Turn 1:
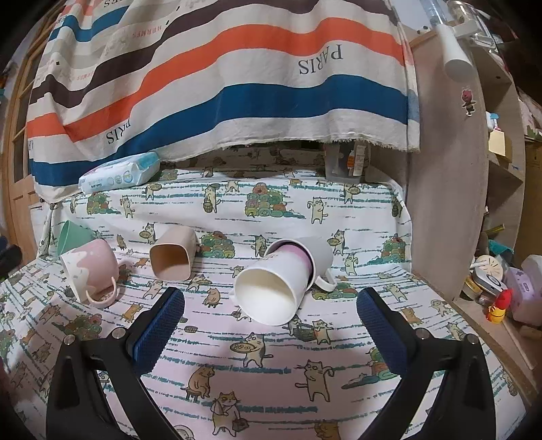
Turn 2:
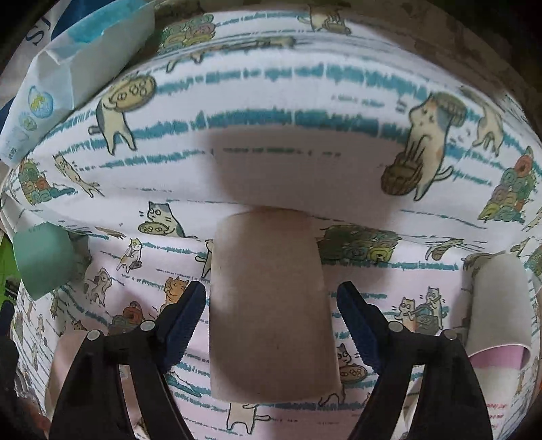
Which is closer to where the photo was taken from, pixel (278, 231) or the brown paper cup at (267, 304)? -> The brown paper cup at (267, 304).
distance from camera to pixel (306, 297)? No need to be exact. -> 10 centimeters.
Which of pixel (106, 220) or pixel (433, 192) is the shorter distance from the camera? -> Pixel (433, 192).
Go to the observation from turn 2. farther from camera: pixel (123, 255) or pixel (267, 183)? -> Pixel (123, 255).
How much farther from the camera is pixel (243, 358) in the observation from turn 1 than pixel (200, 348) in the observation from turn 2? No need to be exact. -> 5 centimeters.
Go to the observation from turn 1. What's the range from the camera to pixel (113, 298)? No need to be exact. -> 24 centimeters.
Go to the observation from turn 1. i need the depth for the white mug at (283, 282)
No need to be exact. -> 22 centimeters.
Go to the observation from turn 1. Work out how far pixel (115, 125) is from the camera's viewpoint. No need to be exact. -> 39 centimeters.
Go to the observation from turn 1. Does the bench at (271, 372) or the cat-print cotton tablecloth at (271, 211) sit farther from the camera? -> The cat-print cotton tablecloth.
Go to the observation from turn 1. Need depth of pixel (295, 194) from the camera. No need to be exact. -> 38 centimeters.
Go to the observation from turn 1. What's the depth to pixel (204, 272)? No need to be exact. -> 35 centimeters.
